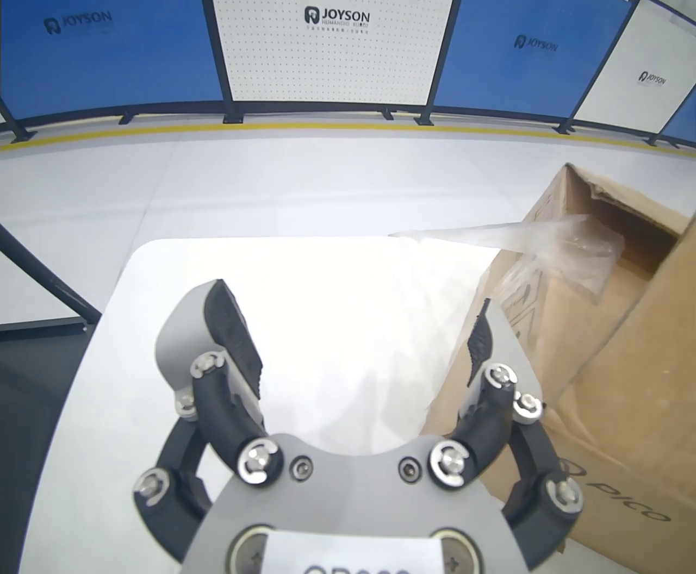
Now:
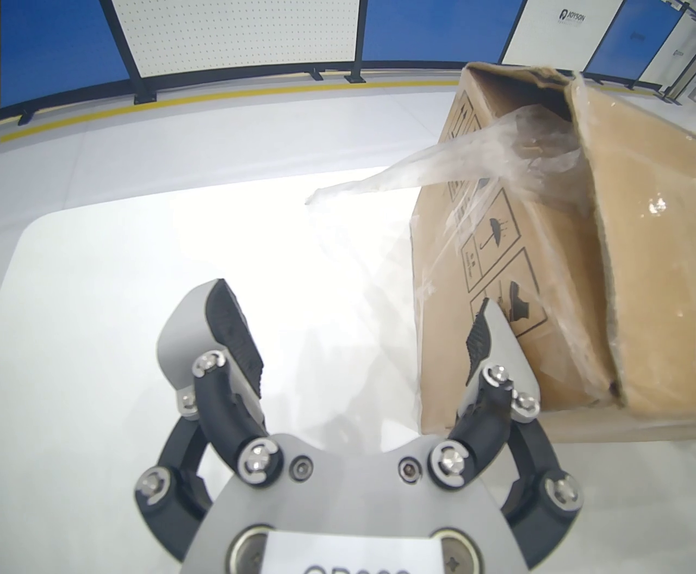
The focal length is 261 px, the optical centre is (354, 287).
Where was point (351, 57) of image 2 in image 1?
[423, 102]
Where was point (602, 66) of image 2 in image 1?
[679, 130]
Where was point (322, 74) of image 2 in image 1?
[393, 114]
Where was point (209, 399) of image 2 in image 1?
on the gripper
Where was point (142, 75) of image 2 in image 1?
[234, 98]
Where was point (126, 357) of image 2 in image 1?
hidden
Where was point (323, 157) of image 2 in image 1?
[383, 192]
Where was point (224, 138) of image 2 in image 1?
[296, 164]
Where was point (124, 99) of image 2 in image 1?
[215, 117]
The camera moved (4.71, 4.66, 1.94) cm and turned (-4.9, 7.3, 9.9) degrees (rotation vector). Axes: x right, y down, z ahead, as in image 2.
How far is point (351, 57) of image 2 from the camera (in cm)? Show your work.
In image 1: (423, 102)
Lens distortion: too large to triangulate
Estimated depth ≈ 187.0 cm
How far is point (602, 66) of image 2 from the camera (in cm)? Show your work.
In image 1: (679, 130)
Lens distortion: too large to triangulate
Estimated depth ≈ 256.1 cm
